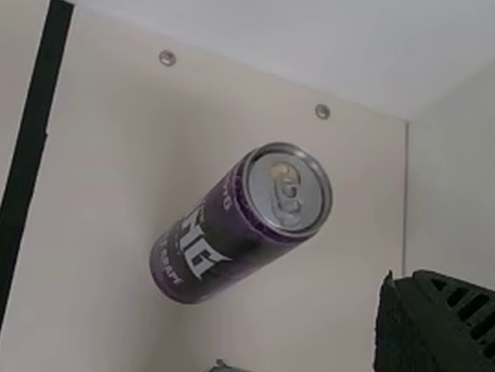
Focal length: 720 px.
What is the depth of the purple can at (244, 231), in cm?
40.4
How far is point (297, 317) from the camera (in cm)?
53.9
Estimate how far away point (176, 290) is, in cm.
48.8
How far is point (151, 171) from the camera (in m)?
0.533
